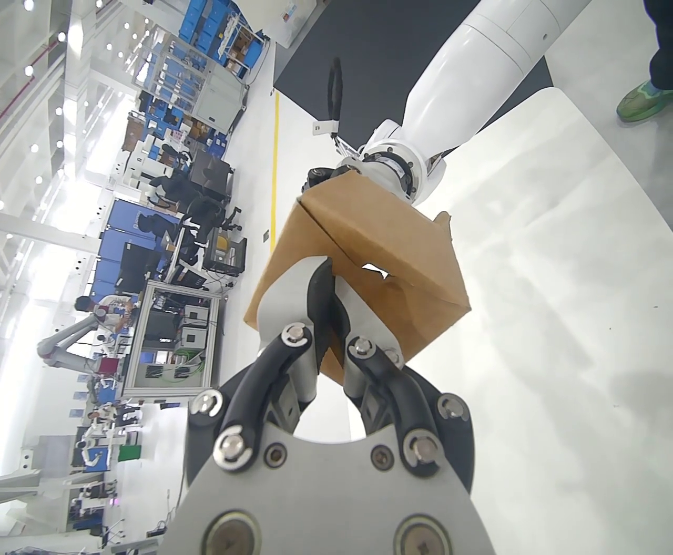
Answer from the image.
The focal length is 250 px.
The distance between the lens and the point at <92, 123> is five hundred seventy-four centimetres.
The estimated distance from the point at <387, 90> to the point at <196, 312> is two hundred ninety-four centimetres.
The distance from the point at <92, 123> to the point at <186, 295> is six hundred forty-five centimetres.
